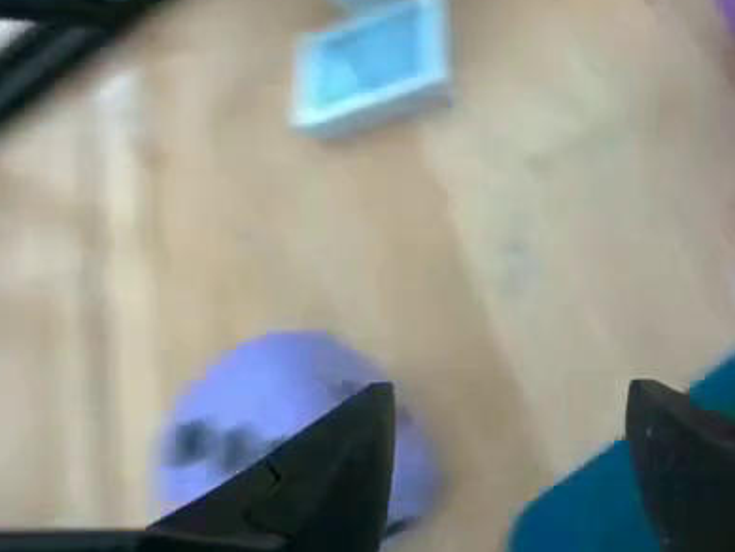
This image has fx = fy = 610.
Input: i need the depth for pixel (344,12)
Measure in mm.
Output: 398
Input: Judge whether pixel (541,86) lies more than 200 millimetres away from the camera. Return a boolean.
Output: True
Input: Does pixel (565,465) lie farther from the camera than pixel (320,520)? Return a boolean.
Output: True
